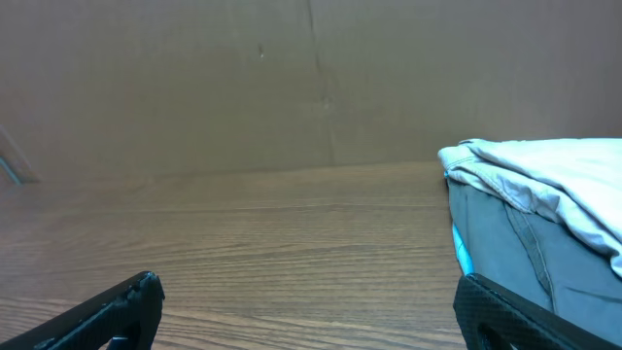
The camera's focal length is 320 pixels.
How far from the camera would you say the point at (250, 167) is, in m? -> Approximately 0.692 metres.
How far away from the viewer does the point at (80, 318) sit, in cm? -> Approximately 6.4 centimetres.
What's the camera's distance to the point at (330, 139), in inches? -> Approximately 24.5 inches.
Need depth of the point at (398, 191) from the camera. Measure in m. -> Approximately 0.516 metres.
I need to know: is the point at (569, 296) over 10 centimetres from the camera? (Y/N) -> Y.
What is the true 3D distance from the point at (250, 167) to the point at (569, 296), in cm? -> Approximately 57.1 centimetres.
